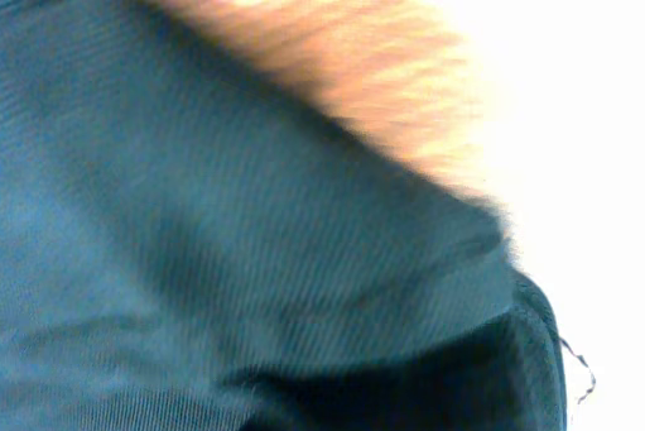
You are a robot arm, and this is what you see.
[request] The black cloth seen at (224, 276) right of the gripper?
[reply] No
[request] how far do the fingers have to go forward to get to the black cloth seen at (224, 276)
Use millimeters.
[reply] Approx. 5 millimeters
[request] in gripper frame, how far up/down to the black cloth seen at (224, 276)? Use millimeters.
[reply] Up: 24 millimeters
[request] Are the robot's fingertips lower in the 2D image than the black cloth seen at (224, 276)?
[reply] Yes
